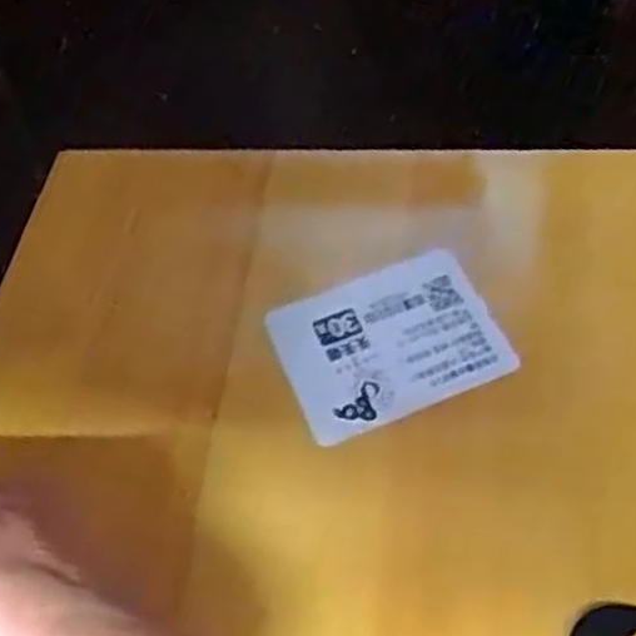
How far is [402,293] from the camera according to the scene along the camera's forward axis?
282mm

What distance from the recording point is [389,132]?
0.460m

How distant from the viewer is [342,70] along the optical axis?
45.1 centimetres

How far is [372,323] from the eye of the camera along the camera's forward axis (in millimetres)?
276

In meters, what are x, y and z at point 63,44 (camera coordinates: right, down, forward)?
(-0.118, -0.129, 0.456)

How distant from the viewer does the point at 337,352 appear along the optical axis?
10.66 inches

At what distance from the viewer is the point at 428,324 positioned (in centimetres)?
27.3

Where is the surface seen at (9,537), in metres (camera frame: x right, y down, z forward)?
(-0.051, 0.036, 0.170)

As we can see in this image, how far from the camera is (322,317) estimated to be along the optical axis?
28.0 centimetres

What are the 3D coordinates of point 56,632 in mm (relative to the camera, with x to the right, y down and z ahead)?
(-42, 51, 164)

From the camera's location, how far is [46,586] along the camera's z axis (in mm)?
167

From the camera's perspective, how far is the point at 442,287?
0.282m
